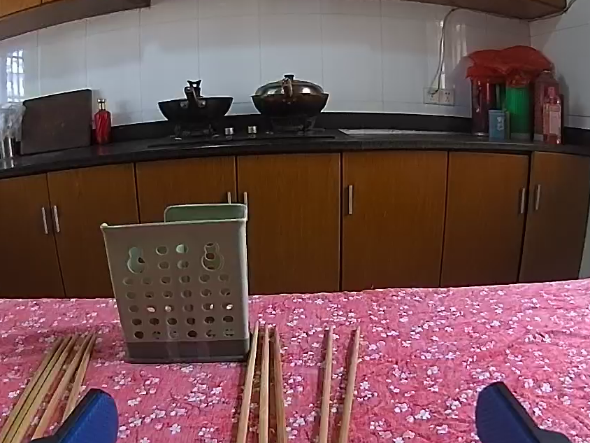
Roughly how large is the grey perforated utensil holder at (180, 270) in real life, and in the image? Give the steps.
Real size ~ 15.4 cm
Edge pixels: (173, 206), (178, 361)
Apparent size = sqrt((178 - 173)**2 + (361 - 206)**2) = 155 px
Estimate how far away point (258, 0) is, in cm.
178.3
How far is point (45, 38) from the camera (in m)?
1.75
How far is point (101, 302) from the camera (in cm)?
53.3
